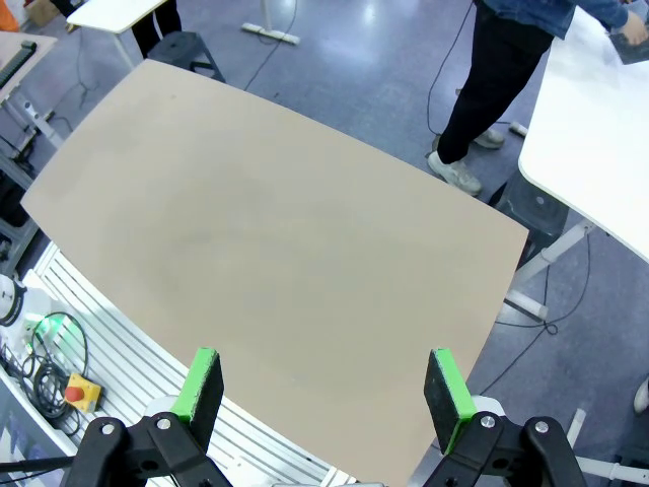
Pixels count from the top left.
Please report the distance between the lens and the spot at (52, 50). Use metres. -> 2.555
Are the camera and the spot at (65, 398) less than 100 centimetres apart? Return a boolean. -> True
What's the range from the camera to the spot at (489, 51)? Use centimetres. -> 100.1
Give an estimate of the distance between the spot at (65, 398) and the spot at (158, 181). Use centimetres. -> 55.6
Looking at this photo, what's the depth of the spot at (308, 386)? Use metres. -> 0.615
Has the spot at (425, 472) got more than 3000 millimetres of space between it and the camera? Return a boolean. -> False
